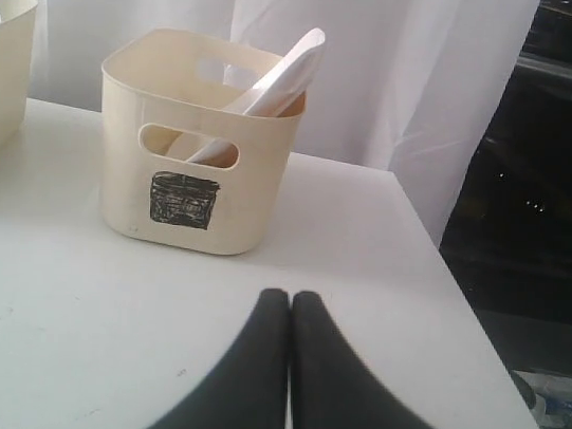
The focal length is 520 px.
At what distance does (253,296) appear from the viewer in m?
0.442

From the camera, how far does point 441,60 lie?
74.7 centimetres

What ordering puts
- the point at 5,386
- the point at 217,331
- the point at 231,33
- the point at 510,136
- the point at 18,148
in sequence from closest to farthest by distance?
the point at 5,386
the point at 217,331
the point at 18,148
the point at 231,33
the point at 510,136

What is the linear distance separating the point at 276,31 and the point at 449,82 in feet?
0.881

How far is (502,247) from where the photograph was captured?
2.192 m

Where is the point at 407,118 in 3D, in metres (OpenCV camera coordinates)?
(0.186, -0.146, 0.790)

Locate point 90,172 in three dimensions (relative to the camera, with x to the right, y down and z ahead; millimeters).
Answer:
(-207, -45, 555)

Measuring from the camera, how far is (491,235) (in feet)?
7.179

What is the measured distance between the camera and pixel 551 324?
1.812 meters

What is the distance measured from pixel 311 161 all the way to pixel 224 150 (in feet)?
1.037

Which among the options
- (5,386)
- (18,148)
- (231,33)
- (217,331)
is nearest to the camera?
(5,386)

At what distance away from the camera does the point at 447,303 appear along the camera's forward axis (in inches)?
19.70

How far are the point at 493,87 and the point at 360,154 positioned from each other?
0.729ft

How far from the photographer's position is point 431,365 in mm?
420

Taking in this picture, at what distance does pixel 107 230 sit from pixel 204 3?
0.378 metres

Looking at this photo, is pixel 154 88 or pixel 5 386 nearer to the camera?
pixel 5 386

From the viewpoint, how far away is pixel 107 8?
0.689 m

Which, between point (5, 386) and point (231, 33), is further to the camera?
point (231, 33)

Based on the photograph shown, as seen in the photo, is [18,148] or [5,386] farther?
[18,148]

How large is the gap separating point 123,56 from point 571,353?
173.1cm

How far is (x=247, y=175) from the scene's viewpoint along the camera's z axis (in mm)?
431

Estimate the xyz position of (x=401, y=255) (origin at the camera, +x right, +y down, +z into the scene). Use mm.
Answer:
(123, 43, 559)

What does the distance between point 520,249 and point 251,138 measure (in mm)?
2059
